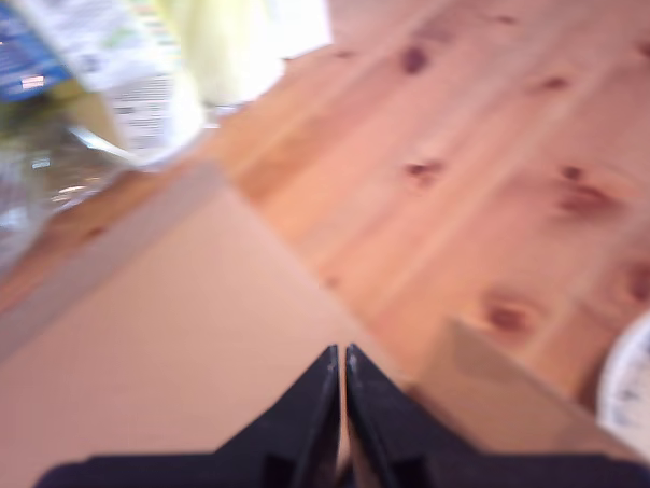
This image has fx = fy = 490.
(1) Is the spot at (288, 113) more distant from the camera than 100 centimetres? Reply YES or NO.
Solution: NO
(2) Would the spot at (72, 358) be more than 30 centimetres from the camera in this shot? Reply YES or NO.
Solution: NO
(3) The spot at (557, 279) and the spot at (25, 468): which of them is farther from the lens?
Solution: The spot at (557, 279) is further away.
